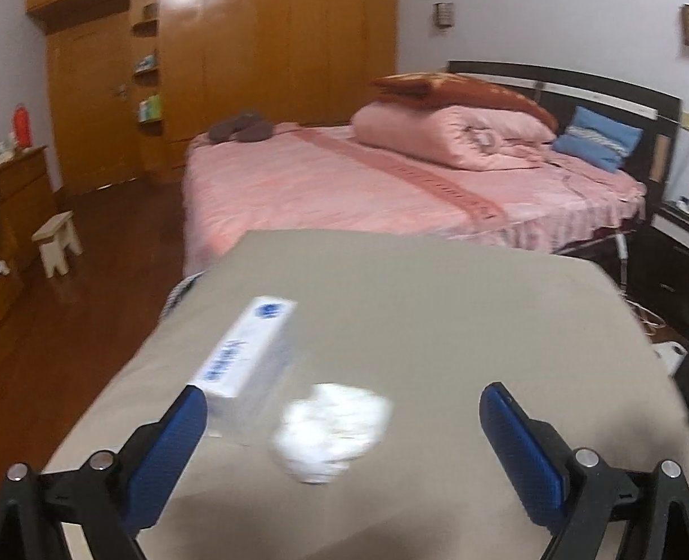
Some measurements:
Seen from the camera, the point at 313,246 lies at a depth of 47 cm.
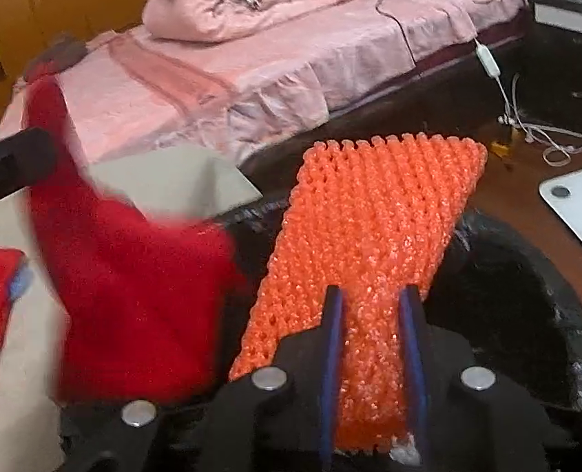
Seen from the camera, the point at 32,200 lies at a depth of 14 cm.
